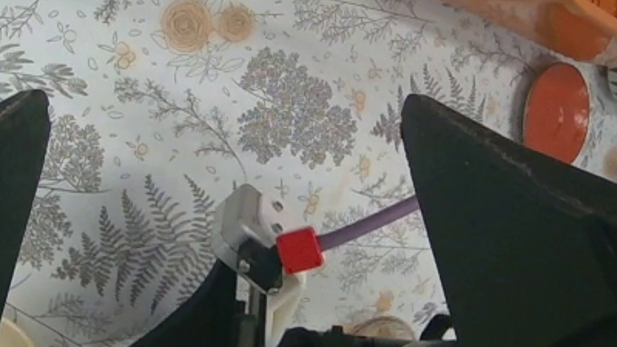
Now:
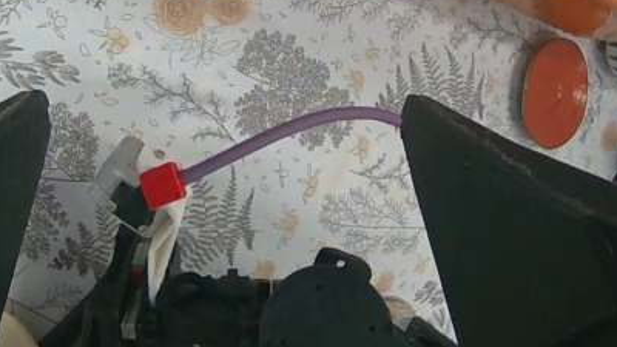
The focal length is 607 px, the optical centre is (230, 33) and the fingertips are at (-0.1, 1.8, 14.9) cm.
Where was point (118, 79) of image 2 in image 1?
[124, 93]
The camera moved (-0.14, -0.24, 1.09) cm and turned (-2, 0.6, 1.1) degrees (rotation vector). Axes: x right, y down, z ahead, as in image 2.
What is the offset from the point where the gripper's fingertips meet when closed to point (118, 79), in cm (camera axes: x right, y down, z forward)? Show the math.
Same point in image 1: (124, 93)
Lens distortion: small
Corrected for the turn = (124, 93) rotated by (2, -0.6, -1.1) degrees = (119, 74)
Disparity in y = 74 - 79 = -5 px, too small to triangulate
Depth by eye ~ 40.4 cm
Right of the camera = (x - centre x) * depth / focal length = (118 - 230) * 40.4 / 607 = -7.5 cm
Down from the camera = (y - centre y) * depth / focal length = (79 - 33) * 40.4 / 607 = 3.1 cm
From the fingertips = (right, down, depth) - fingertips = (-7.5, 3.1, 40.4) - (-0.1, 1.8, 14.9) = (-7.4, 1.3, 25.5) cm
Would the fingertips close on that exact spot? no
